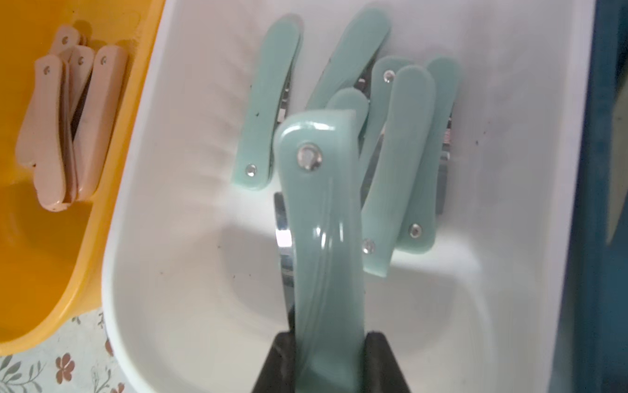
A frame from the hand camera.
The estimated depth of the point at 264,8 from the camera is 19 cm.
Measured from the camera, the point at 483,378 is 11 cm away.
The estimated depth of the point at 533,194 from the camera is 10 cm.
